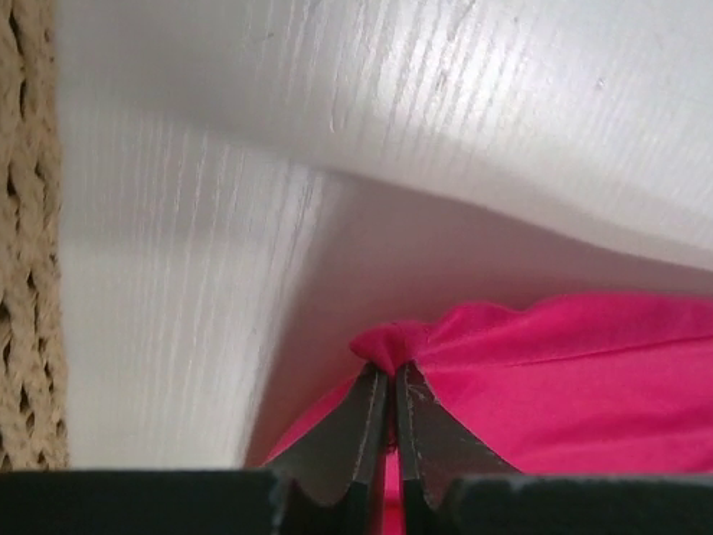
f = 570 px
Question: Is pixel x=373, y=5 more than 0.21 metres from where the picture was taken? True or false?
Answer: False.

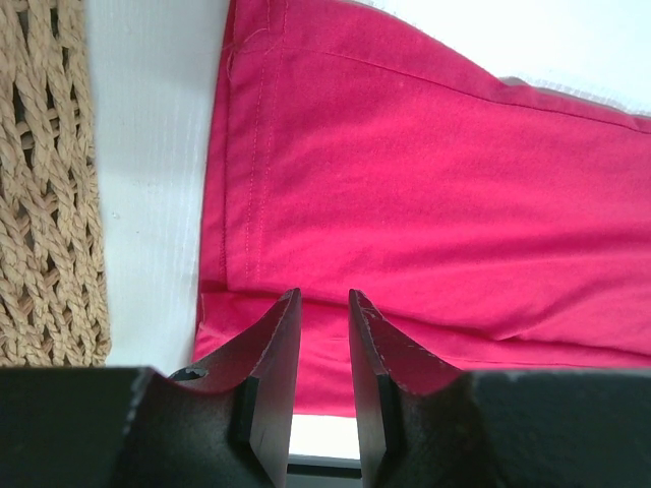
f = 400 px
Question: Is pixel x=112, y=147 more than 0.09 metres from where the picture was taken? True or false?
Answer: True.

